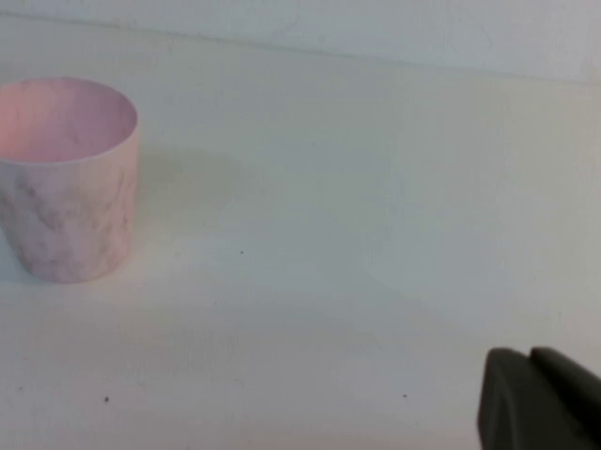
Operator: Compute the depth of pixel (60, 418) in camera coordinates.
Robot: The camera is 246 mm from pixel (60, 418).
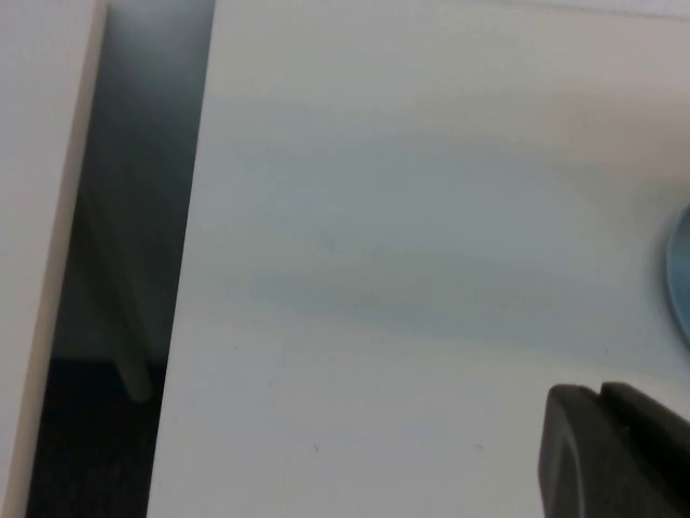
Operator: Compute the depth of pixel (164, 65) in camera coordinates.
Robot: The camera is 581 mm from pixel (164, 65).
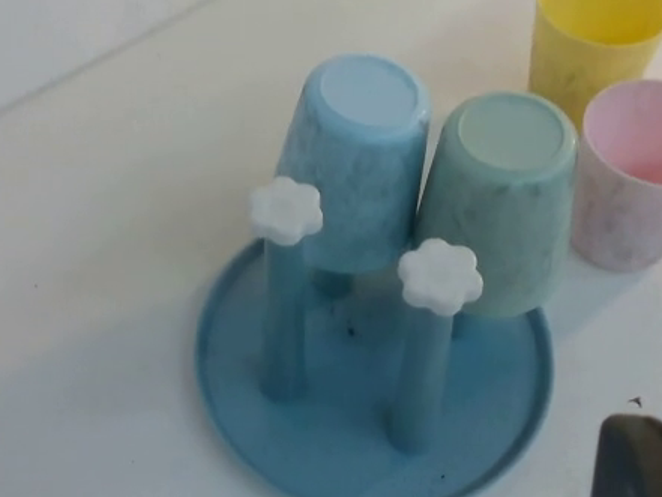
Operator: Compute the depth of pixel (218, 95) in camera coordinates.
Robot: The camera is 602 mm from pixel (218, 95).
